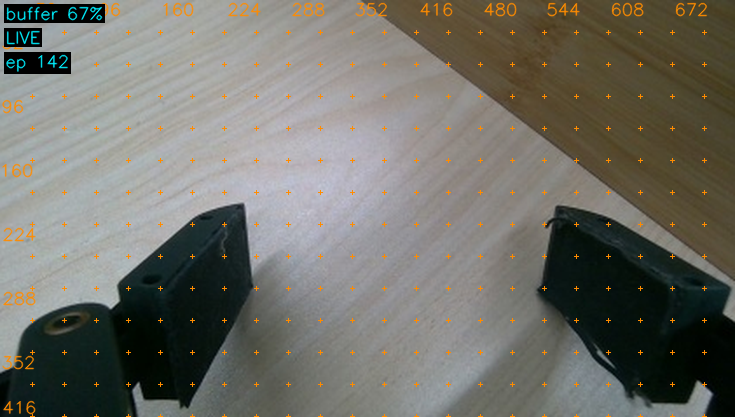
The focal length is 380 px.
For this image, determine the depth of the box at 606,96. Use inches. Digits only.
3.9
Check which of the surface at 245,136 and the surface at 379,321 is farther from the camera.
surface at 245,136
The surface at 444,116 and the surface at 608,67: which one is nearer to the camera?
surface at 608,67
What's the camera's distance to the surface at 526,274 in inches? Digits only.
4.0
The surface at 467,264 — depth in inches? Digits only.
4.1
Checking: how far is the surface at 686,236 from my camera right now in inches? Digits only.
4.1
